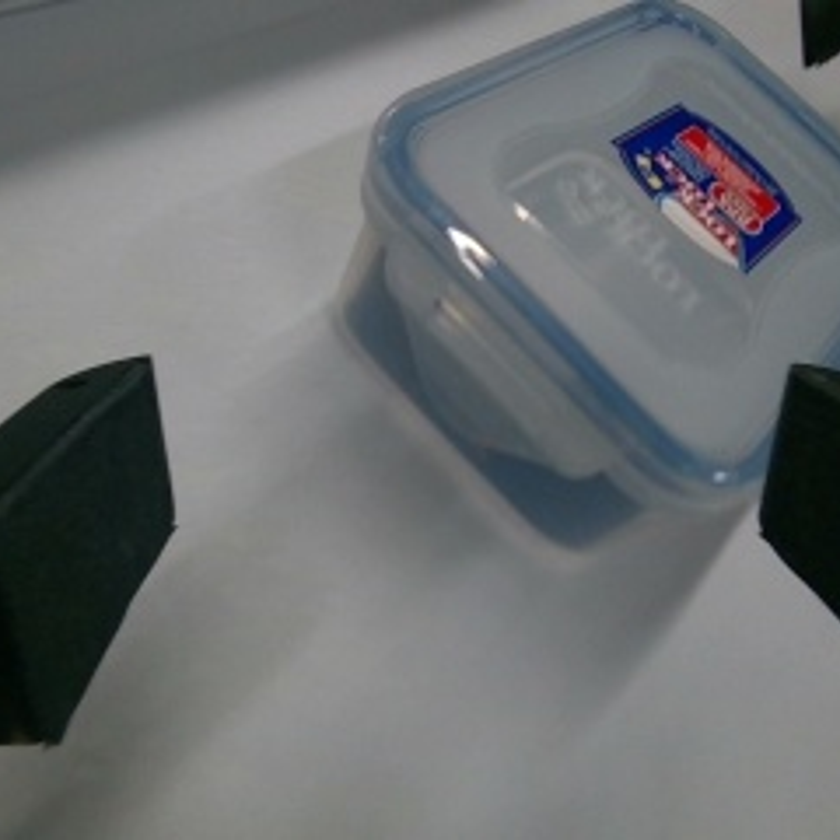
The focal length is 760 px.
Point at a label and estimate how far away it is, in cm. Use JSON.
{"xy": [712, 190], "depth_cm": 15.2}
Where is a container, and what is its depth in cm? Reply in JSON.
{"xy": [642, 243], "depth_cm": 13.7}
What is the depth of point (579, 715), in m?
0.146
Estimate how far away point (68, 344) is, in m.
0.146
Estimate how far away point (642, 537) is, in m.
0.172
